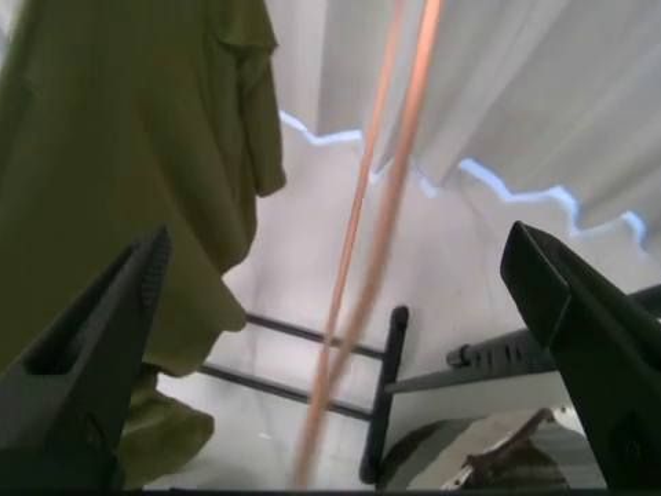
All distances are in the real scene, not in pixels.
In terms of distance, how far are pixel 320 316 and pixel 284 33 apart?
65.2cm

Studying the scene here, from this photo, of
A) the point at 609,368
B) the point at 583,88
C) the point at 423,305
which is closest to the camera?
the point at 609,368

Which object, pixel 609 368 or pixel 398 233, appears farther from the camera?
pixel 398 233

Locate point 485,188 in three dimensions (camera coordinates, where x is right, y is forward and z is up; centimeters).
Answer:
(42.9, 125.6, 16.7)

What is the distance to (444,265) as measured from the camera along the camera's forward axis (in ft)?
3.829

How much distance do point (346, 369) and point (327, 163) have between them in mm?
571

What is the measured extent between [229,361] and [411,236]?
1.843 feet

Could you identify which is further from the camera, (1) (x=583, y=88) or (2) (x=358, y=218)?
(2) (x=358, y=218)

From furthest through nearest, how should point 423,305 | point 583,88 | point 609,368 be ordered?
point 423,305 → point 583,88 → point 609,368

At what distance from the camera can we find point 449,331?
1.109 m

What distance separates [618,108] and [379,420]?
2.701ft

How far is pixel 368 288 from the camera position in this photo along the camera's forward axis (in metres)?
1.132

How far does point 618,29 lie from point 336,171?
27.60 inches

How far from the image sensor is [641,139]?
3.183ft

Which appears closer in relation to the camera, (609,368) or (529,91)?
(609,368)

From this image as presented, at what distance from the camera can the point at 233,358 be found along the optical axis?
1.048 m

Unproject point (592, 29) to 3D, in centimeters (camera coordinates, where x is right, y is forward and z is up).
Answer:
(43.5, 75.1, 36.3)

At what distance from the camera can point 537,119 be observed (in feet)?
3.255

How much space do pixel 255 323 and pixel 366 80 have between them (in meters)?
0.627

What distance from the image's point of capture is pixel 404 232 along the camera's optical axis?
1.187 meters

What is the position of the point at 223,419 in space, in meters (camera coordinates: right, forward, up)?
(-0.244, 0.998, -0.391)

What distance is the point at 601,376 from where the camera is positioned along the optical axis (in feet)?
0.378

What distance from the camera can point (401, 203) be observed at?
1218 mm
